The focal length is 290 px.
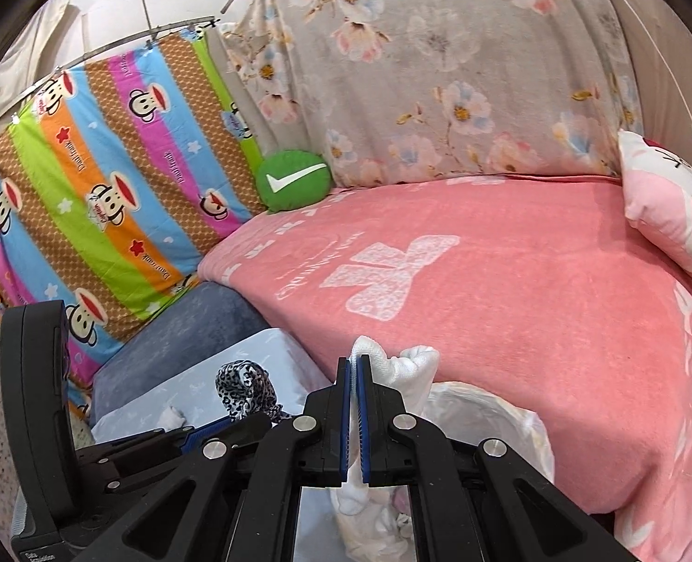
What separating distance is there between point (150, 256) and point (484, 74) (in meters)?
1.297

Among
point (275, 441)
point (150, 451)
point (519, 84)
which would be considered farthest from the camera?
point (519, 84)

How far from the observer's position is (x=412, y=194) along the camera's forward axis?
884 mm

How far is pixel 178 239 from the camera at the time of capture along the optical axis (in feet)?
3.400

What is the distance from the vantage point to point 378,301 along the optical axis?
0.491 m

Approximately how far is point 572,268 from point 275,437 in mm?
491

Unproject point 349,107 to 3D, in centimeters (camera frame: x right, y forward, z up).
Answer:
(0.8, 93.0, 64.6)

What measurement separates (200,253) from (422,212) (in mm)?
933

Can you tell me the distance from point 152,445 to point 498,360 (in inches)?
14.03

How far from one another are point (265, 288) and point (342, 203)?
505 mm

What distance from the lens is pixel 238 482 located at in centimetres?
6.1

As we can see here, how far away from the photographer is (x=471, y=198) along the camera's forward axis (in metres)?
0.703

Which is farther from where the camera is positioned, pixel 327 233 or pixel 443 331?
pixel 327 233

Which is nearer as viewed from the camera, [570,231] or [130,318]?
[570,231]

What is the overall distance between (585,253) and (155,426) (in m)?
0.913

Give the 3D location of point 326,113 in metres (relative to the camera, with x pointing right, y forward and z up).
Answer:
(-0.082, 1.008, 0.672)

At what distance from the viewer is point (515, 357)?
300mm

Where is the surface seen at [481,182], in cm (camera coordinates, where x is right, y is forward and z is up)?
(40.9, 77.3, 30.6)

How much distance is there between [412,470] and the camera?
0.206 ft

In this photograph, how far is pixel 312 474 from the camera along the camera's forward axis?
0.064 metres

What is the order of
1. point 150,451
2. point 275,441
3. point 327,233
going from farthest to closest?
point 327,233 > point 150,451 > point 275,441

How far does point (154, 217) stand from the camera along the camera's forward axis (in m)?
0.938

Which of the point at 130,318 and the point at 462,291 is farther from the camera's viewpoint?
the point at 130,318
